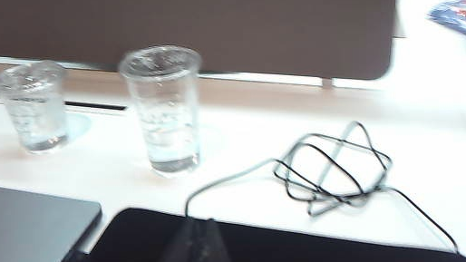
Query: Which side of the image centre has room free of the laptop at pixel (x=11, y=237), left or right?
Result: right
Query: Which way does the laptop at pixel (x=11, y=237) slide in the picture if it's pulled away from the cup at pixel (x=160, y=74), left or right?
Result: left
Query: In the unaltered camera image, is the cup at pixel (x=160, y=74) to the right or left of the gripper?
Result: left
